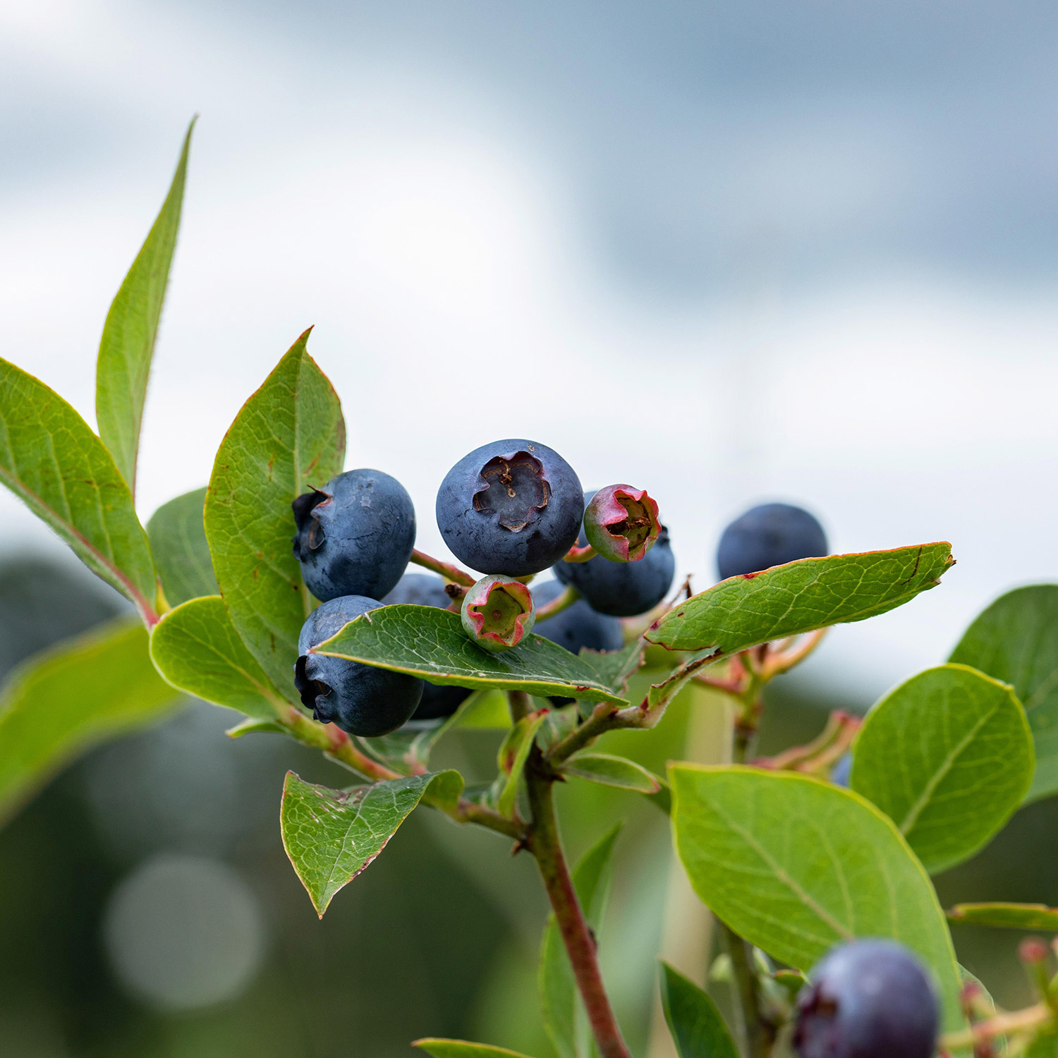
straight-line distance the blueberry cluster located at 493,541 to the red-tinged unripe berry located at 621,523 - 13 millimetres
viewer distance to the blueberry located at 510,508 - 145 millimetres
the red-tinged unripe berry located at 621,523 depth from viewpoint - 147 millimetres
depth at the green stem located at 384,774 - 162 millimetres
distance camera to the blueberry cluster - 145 millimetres
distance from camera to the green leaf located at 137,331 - 169 millimetres
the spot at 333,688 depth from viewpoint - 146 millimetres
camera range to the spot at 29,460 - 163 millimetres
